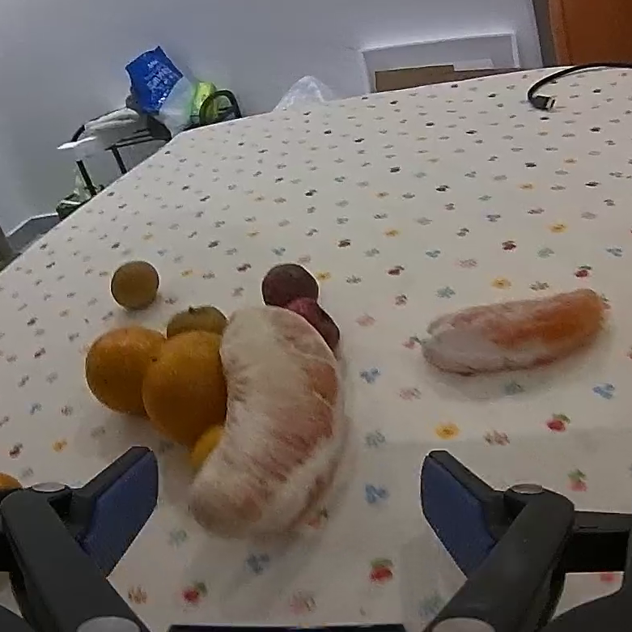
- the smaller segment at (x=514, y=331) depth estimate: 7.9 inches
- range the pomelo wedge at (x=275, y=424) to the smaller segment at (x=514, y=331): 3.5 inches
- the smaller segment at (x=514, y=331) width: 1.0 inches
